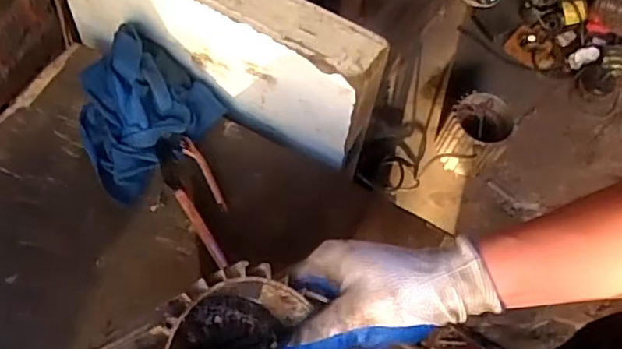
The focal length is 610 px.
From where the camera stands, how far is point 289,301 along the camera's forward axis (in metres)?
0.410

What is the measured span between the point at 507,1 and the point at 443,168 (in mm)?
409

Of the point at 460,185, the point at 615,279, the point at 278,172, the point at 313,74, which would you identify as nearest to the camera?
the point at 615,279

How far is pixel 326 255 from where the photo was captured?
41.3 centimetres

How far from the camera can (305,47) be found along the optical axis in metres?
0.534

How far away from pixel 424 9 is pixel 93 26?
767 millimetres

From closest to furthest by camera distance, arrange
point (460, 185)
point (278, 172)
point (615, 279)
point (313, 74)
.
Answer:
1. point (615, 279)
2. point (313, 74)
3. point (278, 172)
4. point (460, 185)

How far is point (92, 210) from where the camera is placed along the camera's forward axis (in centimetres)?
57.1

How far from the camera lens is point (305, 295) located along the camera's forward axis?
407mm

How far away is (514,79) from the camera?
4.564ft

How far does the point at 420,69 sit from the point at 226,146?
0.922 meters

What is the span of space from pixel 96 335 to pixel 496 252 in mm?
344

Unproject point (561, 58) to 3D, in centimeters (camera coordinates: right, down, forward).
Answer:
(56.4, -26.2, 137.2)

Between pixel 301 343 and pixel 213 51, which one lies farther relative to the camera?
pixel 213 51

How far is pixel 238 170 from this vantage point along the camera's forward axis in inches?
23.54

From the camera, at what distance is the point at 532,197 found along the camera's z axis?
132.5 centimetres

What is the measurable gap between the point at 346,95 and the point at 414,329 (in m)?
0.233

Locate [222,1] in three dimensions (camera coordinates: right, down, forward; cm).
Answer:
(-7.9, -15.5, 54.8)

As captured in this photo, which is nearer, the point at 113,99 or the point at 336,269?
the point at 336,269

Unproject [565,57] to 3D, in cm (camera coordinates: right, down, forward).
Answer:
(57.2, -26.4, 137.1)

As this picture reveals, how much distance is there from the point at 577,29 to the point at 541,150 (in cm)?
28.0

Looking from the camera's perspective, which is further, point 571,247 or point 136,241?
point 136,241

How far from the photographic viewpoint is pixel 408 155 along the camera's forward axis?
135.6cm
